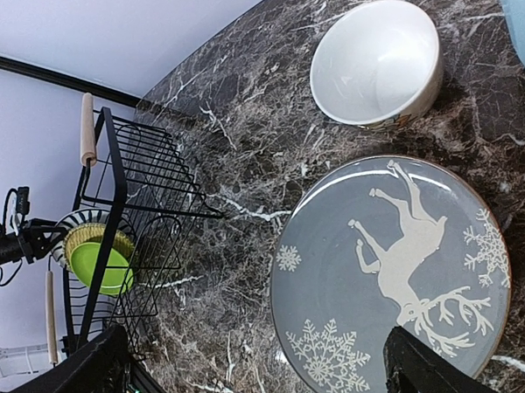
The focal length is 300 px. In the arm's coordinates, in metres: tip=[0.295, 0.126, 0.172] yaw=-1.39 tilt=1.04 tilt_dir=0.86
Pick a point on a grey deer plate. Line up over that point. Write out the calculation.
Grey deer plate: pixel (395, 273)
Where the gripper would land: (410, 304)
Error right in the image ≈ -0.012 m
Error up in the image ≈ 0.026 m
Image right, in the arm's axes = (cos(yaw), sin(yaw)) = (cos(-1.39), sin(-1.39)) = (0.180, -0.984)
Image up, in the arm's axes = (-sin(yaw), cos(yaw)) = (0.984, 0.180)
Move = error right × image right + error up × image up = -0.012 × (0.180, -0.984) + 0.026 × (0.984, 0.180) = (0.023, 0.016) m
Goal = tip + move = (0.295, 0.126) + (0.023, 0.016) = (0.318, 0.142) m
Distance to move = √(0.023² + 0.016²) = 0.028 m
Already lined up (within 0.02 m)? 0.028 ≥ 0.02, so no
